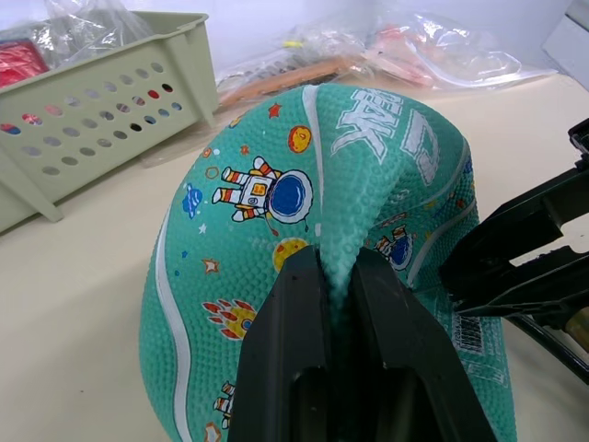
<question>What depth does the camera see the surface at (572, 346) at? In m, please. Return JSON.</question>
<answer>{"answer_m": 0.201}</answer>
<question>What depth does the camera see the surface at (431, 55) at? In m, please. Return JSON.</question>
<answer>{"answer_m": 0.547}</answer>
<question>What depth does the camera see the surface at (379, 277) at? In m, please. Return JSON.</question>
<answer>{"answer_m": 0.073}</answer>
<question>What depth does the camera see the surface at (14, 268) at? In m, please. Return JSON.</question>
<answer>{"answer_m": 0.277}</answer>
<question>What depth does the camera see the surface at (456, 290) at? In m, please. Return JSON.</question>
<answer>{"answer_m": 0.151}</answer>
